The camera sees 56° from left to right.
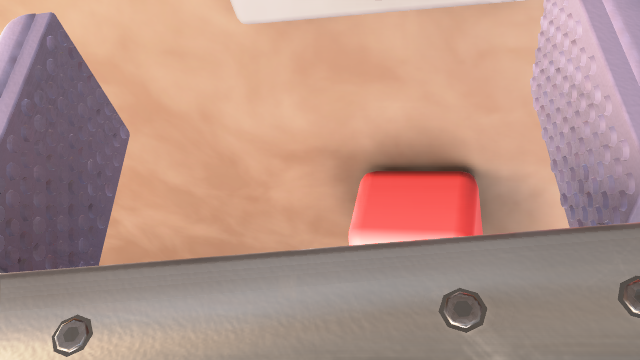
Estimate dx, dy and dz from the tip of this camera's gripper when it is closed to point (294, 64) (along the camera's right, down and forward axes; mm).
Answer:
(-8, -21, 121)

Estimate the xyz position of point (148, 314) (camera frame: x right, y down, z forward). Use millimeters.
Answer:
(-19, 15, 68)

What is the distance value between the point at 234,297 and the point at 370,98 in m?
0.196

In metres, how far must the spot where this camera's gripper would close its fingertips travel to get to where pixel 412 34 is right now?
0.107

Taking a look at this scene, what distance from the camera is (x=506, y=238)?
67 millimetres

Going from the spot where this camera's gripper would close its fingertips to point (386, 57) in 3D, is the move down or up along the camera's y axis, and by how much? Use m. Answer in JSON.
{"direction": "up", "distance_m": 0.021}

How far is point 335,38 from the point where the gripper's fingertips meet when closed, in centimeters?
11.0

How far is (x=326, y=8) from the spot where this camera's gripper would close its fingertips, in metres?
0.091

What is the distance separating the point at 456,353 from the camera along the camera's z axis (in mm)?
60

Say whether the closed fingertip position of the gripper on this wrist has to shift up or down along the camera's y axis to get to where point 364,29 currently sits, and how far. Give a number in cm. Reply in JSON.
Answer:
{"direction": "up", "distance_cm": 3.0}

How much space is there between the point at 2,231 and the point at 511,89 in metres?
0.191

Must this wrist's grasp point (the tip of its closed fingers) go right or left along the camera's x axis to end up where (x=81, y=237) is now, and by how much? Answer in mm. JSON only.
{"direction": "left", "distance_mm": 45}

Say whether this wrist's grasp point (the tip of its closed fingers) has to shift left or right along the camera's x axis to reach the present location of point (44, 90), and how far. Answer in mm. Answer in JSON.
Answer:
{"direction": "left", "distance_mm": 49}

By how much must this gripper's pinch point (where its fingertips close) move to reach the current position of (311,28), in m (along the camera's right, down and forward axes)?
(-0.001, -0.031, 0.105)

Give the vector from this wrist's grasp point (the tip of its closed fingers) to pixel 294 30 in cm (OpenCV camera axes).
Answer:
(-0.7, -3.1, 10.8)

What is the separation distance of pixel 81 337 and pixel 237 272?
19 millimetres

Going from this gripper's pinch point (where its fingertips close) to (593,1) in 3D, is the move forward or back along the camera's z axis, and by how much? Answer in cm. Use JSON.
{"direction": "back", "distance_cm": 3.2}

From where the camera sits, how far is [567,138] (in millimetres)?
111

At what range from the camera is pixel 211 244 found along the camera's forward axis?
0.381 m

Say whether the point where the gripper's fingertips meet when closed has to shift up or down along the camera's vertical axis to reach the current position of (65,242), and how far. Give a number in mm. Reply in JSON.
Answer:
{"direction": "down", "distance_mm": 39}
